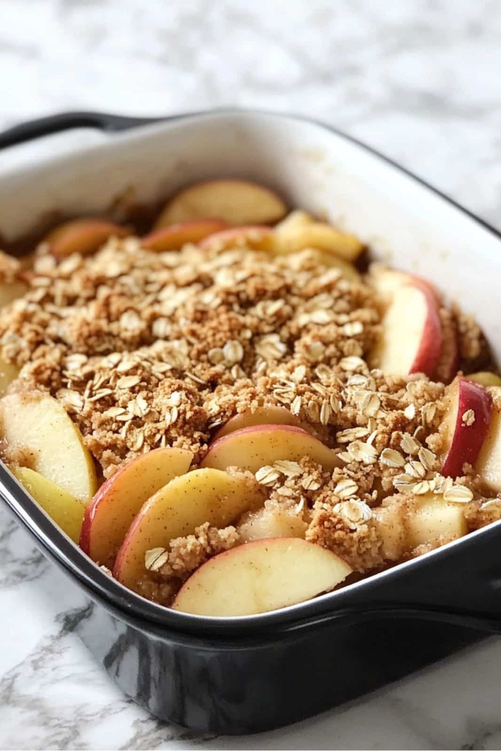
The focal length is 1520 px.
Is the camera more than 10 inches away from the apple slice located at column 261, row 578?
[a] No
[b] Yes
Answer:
b
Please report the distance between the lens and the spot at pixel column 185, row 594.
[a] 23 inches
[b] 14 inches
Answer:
a
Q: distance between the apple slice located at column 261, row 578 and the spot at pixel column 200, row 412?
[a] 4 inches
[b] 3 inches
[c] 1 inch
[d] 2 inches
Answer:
a
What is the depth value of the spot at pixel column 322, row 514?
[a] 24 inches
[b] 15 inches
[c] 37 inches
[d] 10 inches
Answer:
a
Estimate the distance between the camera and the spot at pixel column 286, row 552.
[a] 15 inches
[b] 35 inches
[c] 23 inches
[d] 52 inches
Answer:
c
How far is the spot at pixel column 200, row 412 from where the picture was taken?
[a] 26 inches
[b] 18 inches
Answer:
a
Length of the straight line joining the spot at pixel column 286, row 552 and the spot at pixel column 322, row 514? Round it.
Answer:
1 inch
